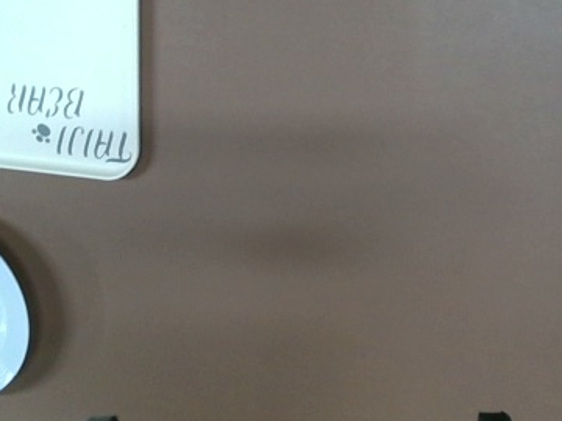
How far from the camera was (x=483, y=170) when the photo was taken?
0.52 metres

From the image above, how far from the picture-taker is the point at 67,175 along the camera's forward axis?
63.0 centimetres

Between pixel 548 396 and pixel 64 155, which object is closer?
pixel 548 396

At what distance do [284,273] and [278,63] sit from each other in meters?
0.20

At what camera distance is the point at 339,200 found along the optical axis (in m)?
0.56

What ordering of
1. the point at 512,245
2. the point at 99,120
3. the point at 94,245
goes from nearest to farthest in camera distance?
the point at 512,245, the point at 99,120, the point at 94,245

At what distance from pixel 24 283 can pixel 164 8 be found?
1.096 feet

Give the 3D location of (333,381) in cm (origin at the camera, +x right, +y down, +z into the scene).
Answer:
(5.4, 17.3, 61.3)

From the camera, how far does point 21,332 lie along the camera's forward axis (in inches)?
25.81

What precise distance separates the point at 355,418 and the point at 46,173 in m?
0.40

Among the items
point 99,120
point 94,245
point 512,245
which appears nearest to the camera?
point 512,245

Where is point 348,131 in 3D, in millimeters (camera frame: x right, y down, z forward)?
(62, -72, 544)

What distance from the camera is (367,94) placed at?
531 mm

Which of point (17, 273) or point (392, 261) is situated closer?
point (392, 261)

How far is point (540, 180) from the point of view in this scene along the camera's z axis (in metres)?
0.51

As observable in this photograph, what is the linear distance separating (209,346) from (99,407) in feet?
0.53

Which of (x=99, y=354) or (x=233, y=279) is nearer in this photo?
(x=233, y=279)

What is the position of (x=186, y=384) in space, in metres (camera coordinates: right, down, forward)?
(-0.099, 0.186, 0.659)

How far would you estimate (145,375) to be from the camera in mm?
668

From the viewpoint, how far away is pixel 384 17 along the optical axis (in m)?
0.51

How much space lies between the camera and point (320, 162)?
22.00 inches

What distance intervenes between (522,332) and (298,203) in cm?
24.3

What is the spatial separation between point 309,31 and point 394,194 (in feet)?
0.54
